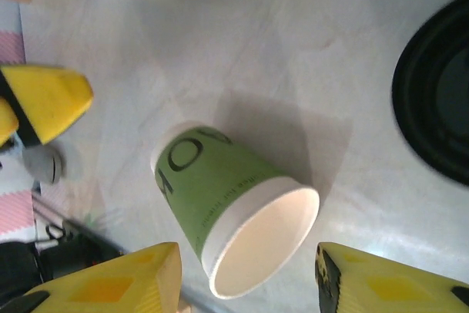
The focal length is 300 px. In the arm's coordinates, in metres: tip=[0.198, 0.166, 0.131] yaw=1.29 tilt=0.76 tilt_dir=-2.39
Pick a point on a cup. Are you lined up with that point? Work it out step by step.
Cup: at (245, 216)
Going straight down, the gripper lands at: (373, 184)
Gap right in the picture ~ -0.042 m
Gap up in the picture ~ -0.009 m
Picture right, in the arm's axes = (cos(yaw), sin(yaw)) = (cos(1.29), sin(1.29)) = (0.277, 0.961)
Picture up, in the arm's axes = (-sin(yaw), cos(yaw)) = (-0.961, 0.277)
Move = gap right * picture right + gap up * picture up = -0.042 * (0.277, 0.961) + (-0.009) * (-0.961, 0.277) = (-0.003, -0.043) m
Goal = tip + move = (0.198, 0.166) + (-0.003, -0.043) = (0.195, 0.123) m
Length of the move = sqrt((-0.003)**2 + (-0.043)**2) = 0.043 m
Lined up (within 0.02 m)? 0.043 >= 0.02, so no
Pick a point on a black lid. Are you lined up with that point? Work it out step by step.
Black lid: at (442, 88)
Going straight down, the gripper lands at: (373, 184)
Gap right in the picture ~ 0.035 m
Gap up in the picture ~ 0.056 m
Picture right, in the arm's axes = (cos(yaw), sin(yaw)) = (cos(1.29), sin(1.29)) = (0.277, 0.961)
Picture up, in the arm's axes = (-sin(yaw), cos(yaw)) = (-0.961, 0.277)
Move = gap right * picture right + gap up * picture up = 0.035 * (0.277, 0.961) + 0.056 * (-0.961, 0.277) = (-0.044, 0.049) m
Goal = tip + move = (0.198, 0.166) + (-0.044, 0.049) = (0.154, 0.215) m
Length of the move = sqrt((-0.044)**2 + 0.049**2) = 0.066 m
Lined up (within 0.02 m)? 0.066 >= 0.02, so no
